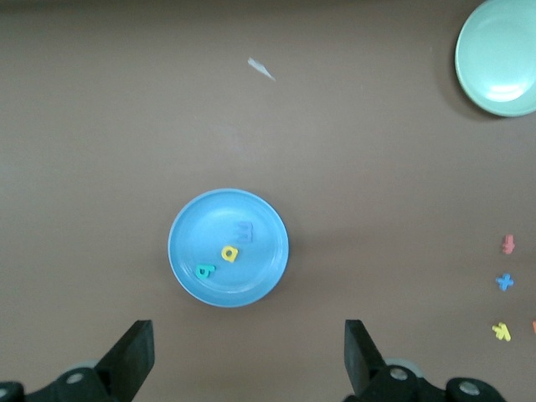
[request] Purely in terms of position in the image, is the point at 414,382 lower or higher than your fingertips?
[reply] lower
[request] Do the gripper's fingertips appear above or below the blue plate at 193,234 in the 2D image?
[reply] below
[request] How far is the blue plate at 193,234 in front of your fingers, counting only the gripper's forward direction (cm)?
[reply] 38.2
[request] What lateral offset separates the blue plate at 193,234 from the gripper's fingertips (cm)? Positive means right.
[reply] -12.0
